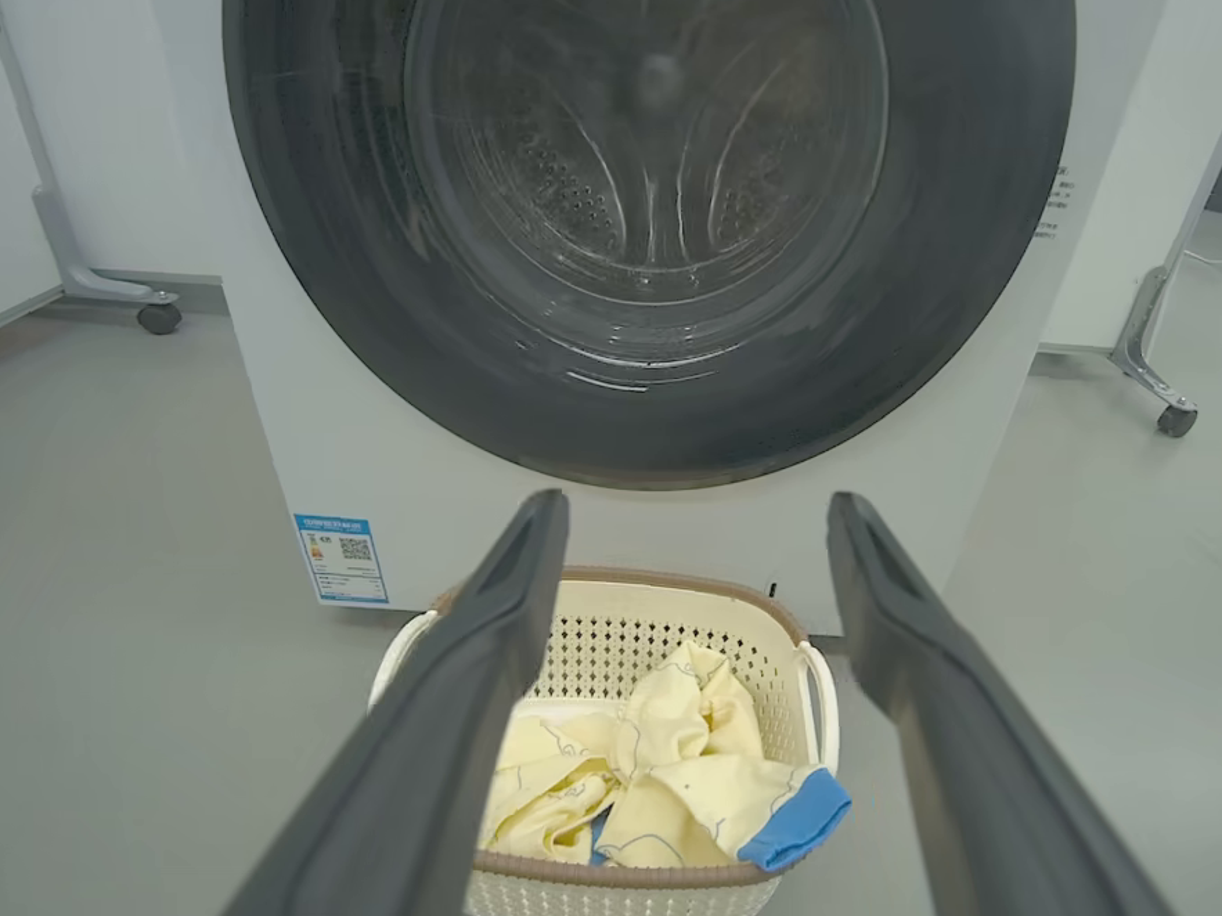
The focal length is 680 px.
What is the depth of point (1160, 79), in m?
1.010
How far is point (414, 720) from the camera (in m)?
0.073
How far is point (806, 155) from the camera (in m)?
0.445
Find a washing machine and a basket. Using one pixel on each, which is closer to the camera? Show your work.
Washing machine: pixel (642, 180), depth ≈ 47.9 cm
Basket: pixel (630, 616), depth ≈ 56.9 cm
Depths: 47.9 < 56.9
Closer to the camera: washing machine
